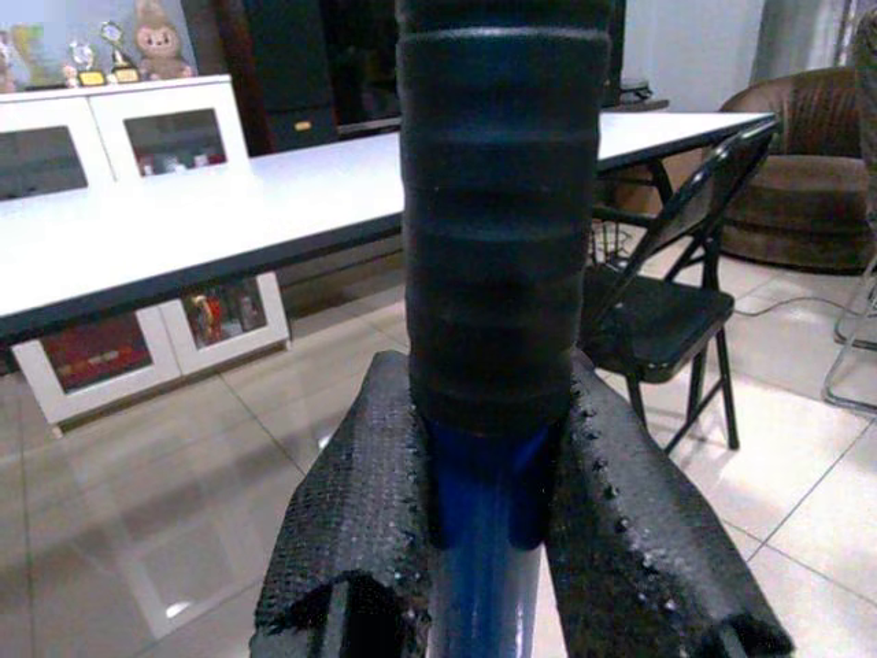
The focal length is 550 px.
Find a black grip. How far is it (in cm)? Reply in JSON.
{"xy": [518, 124], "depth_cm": 5.9}
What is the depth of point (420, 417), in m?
0.071
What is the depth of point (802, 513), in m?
0.992
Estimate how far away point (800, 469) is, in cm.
108.7
